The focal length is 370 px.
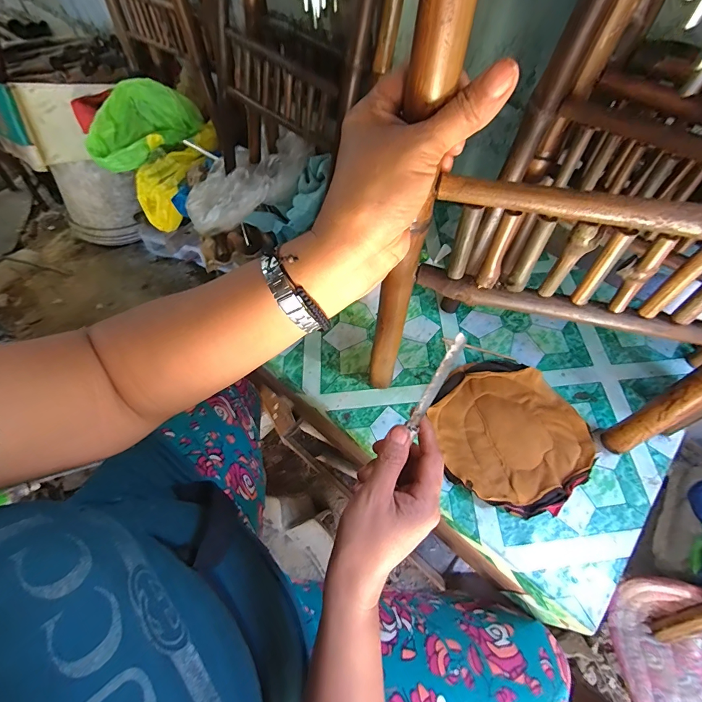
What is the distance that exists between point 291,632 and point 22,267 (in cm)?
156.5

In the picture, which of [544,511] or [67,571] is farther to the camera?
[544,511]

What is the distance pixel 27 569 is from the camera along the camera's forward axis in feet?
0.64

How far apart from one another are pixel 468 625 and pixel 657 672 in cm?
40.1

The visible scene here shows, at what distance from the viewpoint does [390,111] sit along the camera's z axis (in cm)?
20.7

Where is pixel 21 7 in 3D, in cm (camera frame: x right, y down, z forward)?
(-112.0, -116.9, 125.1)

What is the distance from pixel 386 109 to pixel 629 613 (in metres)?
0.80

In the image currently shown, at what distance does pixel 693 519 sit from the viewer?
603 mm

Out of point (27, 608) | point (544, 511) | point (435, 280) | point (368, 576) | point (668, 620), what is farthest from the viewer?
point (668, 620)

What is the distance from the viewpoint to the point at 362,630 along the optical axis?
0.838 feet

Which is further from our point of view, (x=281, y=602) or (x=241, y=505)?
(x=241, y=505)

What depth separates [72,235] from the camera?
1237 mm

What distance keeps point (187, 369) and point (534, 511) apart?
0.35 meters

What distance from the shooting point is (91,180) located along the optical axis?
1.11m

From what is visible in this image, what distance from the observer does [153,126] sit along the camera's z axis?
85.5 cm

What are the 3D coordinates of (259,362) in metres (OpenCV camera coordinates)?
(-0.070, 0.009, 0.280)

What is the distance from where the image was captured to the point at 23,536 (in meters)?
0.21

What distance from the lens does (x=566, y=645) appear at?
2.525 ft

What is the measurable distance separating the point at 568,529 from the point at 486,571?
11.4 cm

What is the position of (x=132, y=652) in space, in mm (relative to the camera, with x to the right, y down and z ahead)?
(-124, 170, 208)

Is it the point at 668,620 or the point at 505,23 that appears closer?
the point at 505,23

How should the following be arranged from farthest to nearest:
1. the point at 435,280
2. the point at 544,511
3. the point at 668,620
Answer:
the point at 668,620
the point at 544,511
the point at 435,280

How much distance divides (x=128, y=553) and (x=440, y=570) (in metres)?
0.74
